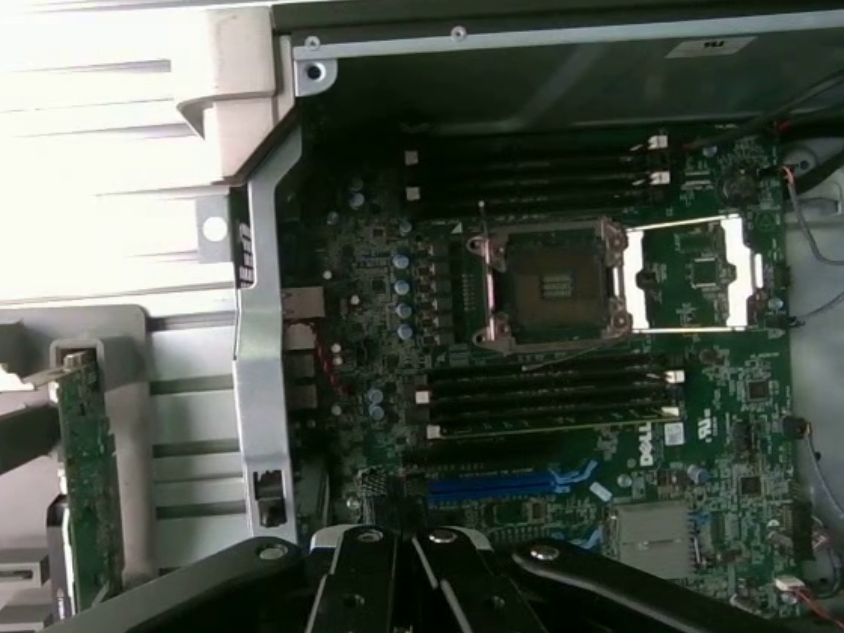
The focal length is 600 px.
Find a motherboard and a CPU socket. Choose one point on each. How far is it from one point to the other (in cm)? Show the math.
Motherboard: pixel (537, 342), depth ≈ 35.1 cm
CPU socket: pixel (553, 275), depth ≈ 35.0 cm
Gap in the image plane ≈ 4.1 cm
Depth gap = 35.1 - 35.0 = 0.1 cm
Distance = √(gap in the image plane² + depth gap²) = √(4.1² + 0.1²) = 4.1 cm
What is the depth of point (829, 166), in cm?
36.9
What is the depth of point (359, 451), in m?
0.354
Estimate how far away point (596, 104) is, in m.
0.312
